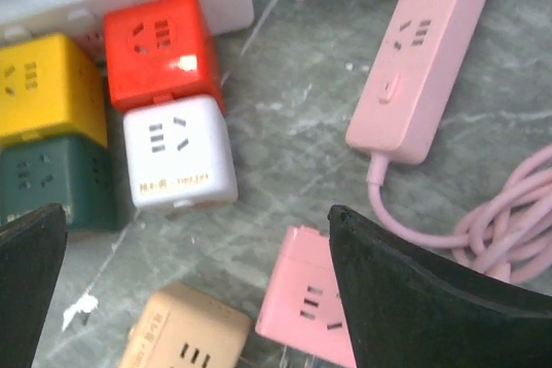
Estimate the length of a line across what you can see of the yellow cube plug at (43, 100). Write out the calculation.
Physical span: about 6.2 cm
Edges: (43, 36), (44, 137)
Span in pixels = sqrt((44 - 43)^2 + (137 - 36)^2) = 101 px
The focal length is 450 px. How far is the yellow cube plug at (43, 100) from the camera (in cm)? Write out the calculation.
Distance from the camera = focal length * physical span / span in pixels = 450 * 6.2 / 101 = 27.6 cm
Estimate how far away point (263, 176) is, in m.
0.30
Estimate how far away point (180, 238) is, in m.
0.30
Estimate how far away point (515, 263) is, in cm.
24.8
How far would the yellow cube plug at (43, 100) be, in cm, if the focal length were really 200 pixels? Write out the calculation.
Distance from the camera = focal length * physical span / span in pixels = 200 * 6.2 / 101 = 12.3 cm
